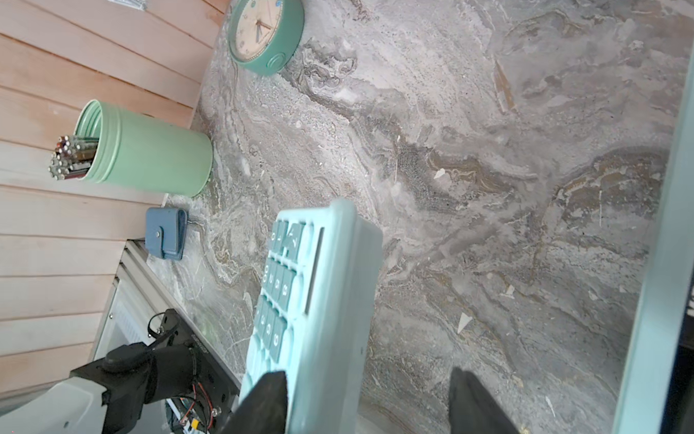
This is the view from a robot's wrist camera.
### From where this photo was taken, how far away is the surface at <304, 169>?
45.7 centimeters

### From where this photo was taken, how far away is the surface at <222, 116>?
58.1 centimeters

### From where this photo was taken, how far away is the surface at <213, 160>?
58.2 centimeters

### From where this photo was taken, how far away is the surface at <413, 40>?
37.3 centimeters

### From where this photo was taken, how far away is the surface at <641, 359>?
13.5 centimeters

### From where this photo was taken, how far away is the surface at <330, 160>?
43.1 centimeters

